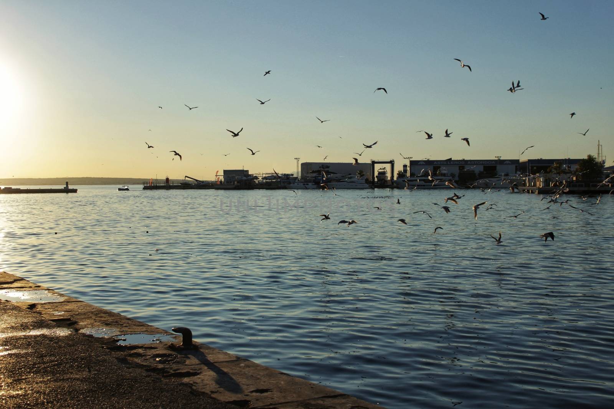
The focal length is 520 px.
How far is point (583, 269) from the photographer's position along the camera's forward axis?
2088cm

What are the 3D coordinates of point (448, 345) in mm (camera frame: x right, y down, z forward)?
(2908, 2896, 10734)

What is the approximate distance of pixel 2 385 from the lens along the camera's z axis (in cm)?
625

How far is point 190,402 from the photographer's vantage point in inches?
231

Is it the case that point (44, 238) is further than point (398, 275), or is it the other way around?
point (44, 238)

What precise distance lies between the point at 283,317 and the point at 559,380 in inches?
253

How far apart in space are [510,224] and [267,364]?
129ft

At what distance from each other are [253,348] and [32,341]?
4.06 m

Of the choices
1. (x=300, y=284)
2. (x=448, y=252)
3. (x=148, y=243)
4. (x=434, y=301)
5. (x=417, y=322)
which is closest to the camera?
(x=417, y=322)

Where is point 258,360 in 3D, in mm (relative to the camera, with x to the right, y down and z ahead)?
(-887, 2884, 9641)

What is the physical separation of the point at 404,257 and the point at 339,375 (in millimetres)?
15839

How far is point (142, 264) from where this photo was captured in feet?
73.6

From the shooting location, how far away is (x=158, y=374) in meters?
6.95

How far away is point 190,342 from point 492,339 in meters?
6.50

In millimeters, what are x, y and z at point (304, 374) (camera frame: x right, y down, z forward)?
(-43, 2920, 8969)

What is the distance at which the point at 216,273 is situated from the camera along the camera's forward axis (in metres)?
20.0

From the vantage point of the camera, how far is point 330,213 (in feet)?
214

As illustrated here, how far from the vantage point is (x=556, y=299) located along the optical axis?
1521 cm

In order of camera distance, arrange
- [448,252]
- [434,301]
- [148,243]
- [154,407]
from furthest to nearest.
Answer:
[148,243] > [448,252] > [434,301] > [154,407]

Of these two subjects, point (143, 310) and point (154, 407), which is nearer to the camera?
point (154, 407)

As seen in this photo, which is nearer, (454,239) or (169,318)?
(169,318)

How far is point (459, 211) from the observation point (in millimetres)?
69062

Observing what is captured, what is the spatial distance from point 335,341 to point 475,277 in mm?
9564
